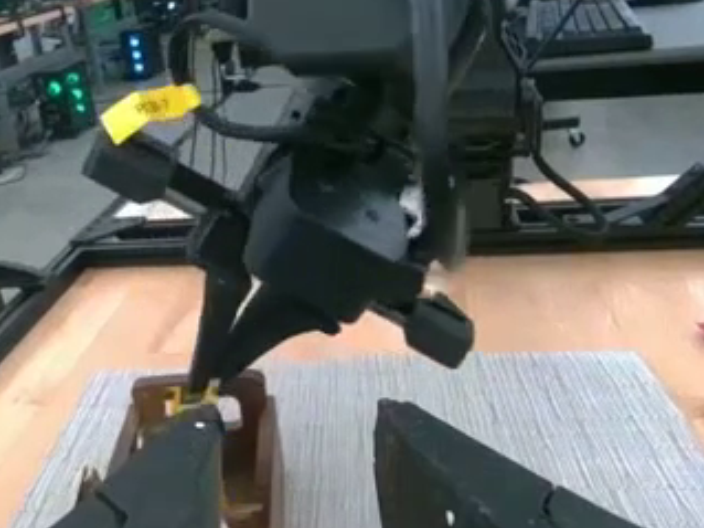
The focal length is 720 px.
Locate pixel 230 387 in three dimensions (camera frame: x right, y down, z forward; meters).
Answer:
(-0.061, 0.062, 0.353)

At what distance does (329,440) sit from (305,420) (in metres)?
0.025

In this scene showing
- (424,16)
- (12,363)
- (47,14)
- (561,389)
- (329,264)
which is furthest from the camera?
(47,14)

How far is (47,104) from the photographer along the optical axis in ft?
14.867

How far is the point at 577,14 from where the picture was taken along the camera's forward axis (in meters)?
1.142

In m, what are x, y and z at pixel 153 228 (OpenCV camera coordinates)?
(-0.197, -0.035, 0.691)

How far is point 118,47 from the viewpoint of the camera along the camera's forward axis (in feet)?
16.764

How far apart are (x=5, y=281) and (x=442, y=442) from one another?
57.5cm

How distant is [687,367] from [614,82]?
0.636m

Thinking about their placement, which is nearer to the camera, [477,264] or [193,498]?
[193,498]

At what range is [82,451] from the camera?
0.400 metres

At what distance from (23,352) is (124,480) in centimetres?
49.6

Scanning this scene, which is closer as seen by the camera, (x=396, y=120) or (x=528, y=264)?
(x=396, y=120)

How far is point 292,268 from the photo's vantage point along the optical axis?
0.243 metres

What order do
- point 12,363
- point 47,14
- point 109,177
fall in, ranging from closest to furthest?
point 109,177, point 12,363, point 47,14

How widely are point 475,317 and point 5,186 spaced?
3.859 m

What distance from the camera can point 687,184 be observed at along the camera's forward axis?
59.9 cm

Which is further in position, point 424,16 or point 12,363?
point 12,363

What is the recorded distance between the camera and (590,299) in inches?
21.44

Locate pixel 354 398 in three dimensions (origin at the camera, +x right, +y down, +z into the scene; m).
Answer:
(0.000, 0.083, 0.443)

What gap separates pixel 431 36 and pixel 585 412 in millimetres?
278

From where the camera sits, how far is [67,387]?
1.525 feet

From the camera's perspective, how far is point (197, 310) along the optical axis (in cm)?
55.9
